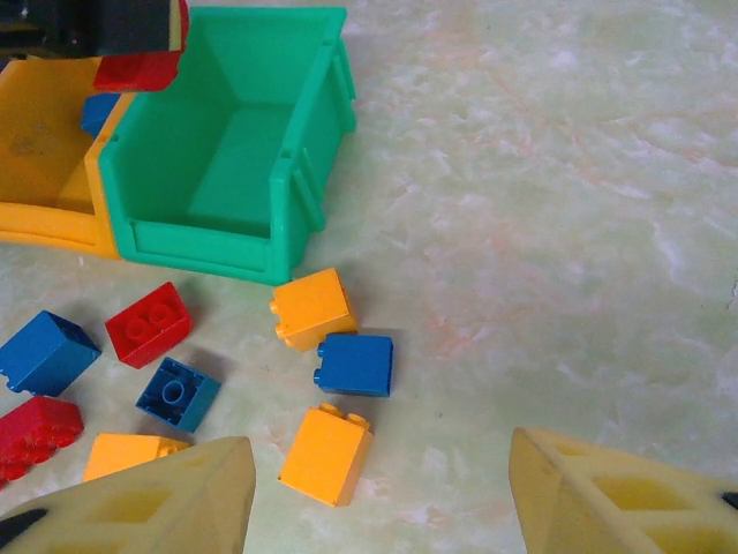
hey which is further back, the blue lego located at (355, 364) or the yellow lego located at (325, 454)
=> Between the blue lego located at (355, 364) and the yellow lego located at (325, 454), the one lying at greater depth is the blue lego.
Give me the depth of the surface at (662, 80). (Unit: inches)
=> The camera sees the surface at (662, 80) at a depth of 12.8 in.
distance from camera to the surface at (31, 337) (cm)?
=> The z-distance from the camera to the surface at (31, 337) is 27.5 cm.
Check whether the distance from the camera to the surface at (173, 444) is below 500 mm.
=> yep
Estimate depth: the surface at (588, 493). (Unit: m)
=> The camera is separated from the surface at (588, 493) by 0.064 m.
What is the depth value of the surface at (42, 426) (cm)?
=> Measured from the camera, the surface at (42, 426) is 24.9 cm away.
